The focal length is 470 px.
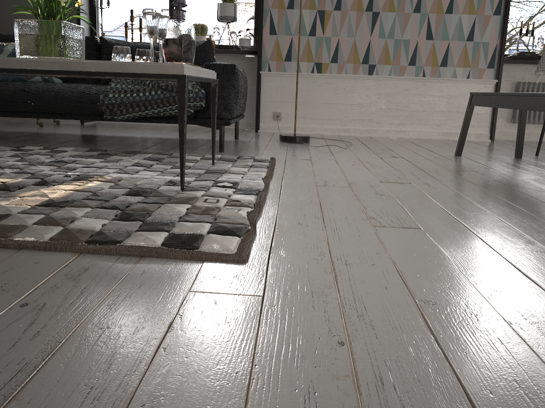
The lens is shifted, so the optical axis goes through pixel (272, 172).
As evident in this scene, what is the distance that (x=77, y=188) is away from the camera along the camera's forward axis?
1777 mm

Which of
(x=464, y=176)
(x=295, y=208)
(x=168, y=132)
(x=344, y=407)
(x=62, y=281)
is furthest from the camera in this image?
(x=168, y=132)

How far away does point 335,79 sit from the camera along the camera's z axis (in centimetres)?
462

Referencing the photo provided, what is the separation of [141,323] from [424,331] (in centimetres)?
51

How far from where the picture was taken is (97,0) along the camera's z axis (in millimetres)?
4823

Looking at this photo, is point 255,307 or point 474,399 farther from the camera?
point 255,307

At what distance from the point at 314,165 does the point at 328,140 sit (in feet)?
4.74

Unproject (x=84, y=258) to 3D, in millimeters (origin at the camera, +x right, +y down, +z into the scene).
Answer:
(-459, 212, 1151)

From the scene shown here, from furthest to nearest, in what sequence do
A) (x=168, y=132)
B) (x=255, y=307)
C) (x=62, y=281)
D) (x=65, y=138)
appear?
(x=168, y=132), (x=65, y=138), (x=62, y=281), (x=255, y=307)

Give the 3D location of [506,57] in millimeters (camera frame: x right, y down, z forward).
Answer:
(2278, -1112, 4575)

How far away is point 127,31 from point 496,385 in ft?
15.7

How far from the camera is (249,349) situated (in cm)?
78

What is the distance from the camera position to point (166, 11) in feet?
114

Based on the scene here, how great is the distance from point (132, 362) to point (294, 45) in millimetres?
4173

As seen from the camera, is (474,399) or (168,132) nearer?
(474,399)

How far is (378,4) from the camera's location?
4.48 m

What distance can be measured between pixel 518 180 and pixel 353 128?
7.59ft

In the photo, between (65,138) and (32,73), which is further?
(65,138)

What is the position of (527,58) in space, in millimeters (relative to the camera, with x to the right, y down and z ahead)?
(2435, -1089, 4503)

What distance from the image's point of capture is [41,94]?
309 centimetres

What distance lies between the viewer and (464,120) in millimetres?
3325

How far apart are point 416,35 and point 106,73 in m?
3.52

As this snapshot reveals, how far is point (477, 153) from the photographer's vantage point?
141 inches
